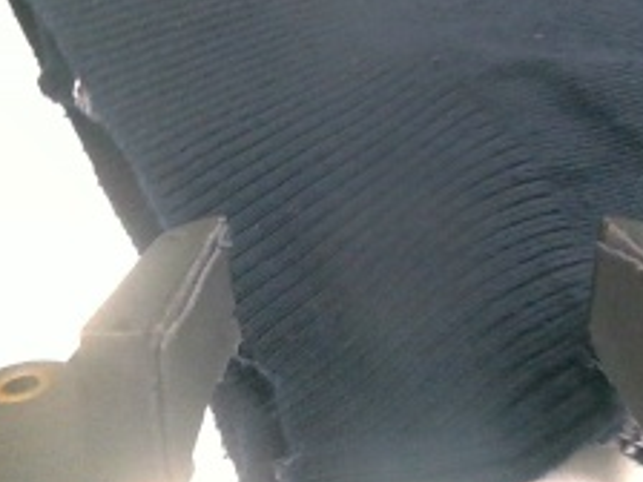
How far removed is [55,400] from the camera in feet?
0.218

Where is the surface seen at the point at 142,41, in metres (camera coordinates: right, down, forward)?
(-0.051, -0.057, 0.179)

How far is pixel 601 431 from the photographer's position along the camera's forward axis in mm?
112

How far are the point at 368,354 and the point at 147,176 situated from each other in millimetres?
72

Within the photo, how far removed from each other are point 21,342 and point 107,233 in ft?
0.118

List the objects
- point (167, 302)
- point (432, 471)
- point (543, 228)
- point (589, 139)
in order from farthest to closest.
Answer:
point (589, 139) > point (543, 228) > point (432, 471) > point (167, 302)

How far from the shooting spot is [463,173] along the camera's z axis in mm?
151

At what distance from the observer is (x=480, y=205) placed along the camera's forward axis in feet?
0.469

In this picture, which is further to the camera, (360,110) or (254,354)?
(360,110)

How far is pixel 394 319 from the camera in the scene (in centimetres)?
13.0

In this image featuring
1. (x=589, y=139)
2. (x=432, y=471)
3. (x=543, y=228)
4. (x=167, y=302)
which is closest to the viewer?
(x=167, y=302)

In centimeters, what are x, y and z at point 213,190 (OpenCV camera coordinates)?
(-2.5, -1.2, 14.8)

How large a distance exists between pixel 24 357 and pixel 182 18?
0.103 metres

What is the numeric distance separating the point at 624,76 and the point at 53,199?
0.168m

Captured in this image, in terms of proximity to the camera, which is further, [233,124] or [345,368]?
[233,124]

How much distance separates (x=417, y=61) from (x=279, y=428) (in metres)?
0.106

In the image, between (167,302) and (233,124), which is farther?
(233,124)

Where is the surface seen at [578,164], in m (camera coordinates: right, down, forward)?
(0.067, -0.020, 0.158)

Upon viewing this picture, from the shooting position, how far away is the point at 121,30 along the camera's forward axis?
18.1cm

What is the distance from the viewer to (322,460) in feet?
0.373

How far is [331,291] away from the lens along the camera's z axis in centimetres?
13.5

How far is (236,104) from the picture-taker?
166mm

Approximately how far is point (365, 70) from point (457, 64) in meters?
0.026
